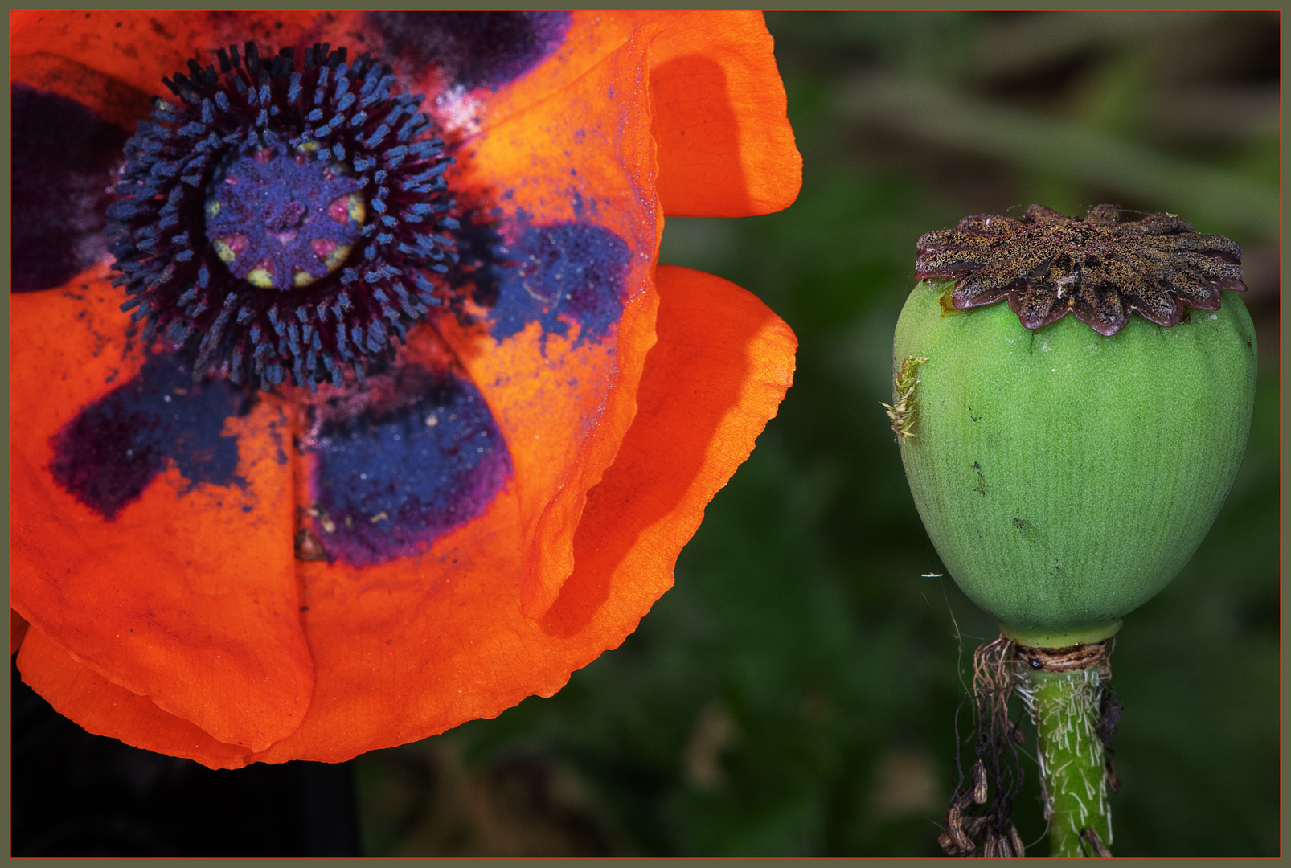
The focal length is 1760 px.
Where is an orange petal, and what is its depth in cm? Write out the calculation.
Location: (575, 366)
Opposite edges: (538, 614), (596, 66)
Apparent size = sqrt((596 - 538)^2 + (614 - 66)^2) = 551 px
True size: about 4.7 cm
Depth = focal length * true size / apparent size = 1760 * 4.7 / 551 = 15.0 cm
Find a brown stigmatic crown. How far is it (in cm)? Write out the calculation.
Location: (1084, 265)
Opposite edges: (918, 259), (1241, 272)
Apparent size = sqrt((1241 - 918)^2 + (272 - 259)^2) = 323 px
True size: about 2.4 cm
Depth = focal length * true size / apparent size = 1760 * 2.4 / 323 = 13.1 cm
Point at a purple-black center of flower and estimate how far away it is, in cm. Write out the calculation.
Location: (284, 216)
Opposite edges: (124, 309), (432, 125)
Apparent size = sqrt((432 - 124)^2 + (309 - 125)^2) = 359 px
True size: about 3.1 cm
Depth = focal length * true size / apparent size = 1760 * 3.1 / 359 = 15.2 cm
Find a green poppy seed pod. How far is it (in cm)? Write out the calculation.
Location: (1071, 411)
Opposite edges: (1043, 644), (1094, 210)
Apparent size = sqrt((1094 - 1043)^2 + (644 - 210)^2) = 437 px
True size: about 3.3 cm
Depth = focal length * true size / apparent size = 1760 * 3.3 / 437 = 13.3 cm
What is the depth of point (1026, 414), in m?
0.130
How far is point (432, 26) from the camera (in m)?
0.154
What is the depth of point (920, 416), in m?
0.136
